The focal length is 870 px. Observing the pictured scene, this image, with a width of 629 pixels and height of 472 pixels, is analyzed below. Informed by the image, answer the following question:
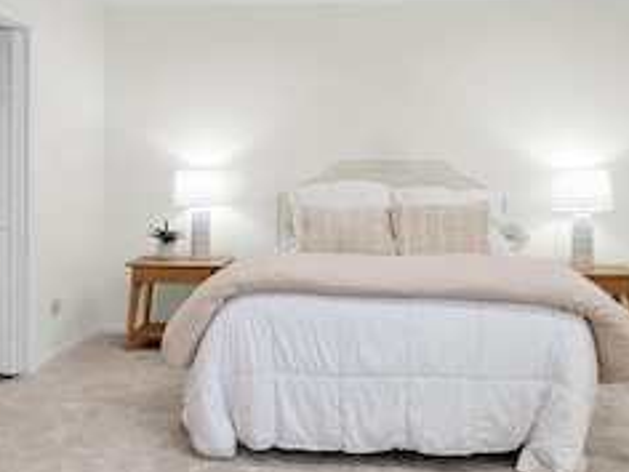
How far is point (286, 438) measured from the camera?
11.0 feet

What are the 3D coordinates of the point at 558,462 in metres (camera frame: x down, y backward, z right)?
(0.81, -3.14, 0.86)

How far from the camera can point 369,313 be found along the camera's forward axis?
333cm

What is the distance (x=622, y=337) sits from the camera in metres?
3.30

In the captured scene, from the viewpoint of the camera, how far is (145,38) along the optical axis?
5.96 meters

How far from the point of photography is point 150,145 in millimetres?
5994

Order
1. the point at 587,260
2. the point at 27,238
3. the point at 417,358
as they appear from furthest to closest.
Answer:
1. the point at 587,260
2. the point at 27,238
3. the point at 417,358

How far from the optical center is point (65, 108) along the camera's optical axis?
17.2ft

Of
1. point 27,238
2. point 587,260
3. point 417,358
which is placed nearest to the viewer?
point 417,358

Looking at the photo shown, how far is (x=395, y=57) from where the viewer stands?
19.2ft

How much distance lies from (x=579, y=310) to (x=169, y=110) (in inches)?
138

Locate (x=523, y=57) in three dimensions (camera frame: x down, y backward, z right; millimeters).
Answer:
(-1128, -5794, 1318)

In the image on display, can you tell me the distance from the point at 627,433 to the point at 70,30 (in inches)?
151

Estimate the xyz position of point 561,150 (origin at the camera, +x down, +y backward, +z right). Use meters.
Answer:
(-0.53, -5.79, 1.56)

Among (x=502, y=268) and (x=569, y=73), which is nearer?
(x=502, y=268)

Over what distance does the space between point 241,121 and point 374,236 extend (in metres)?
1.51

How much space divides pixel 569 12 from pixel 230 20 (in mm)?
2173

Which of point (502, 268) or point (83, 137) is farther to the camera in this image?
point (83, 137)

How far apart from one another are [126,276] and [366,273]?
306 centimetres

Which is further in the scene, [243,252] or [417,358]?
[243,252]

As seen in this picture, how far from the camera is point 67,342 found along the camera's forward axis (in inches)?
209

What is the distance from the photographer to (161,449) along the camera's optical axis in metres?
3.44

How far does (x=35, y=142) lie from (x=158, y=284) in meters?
1.47
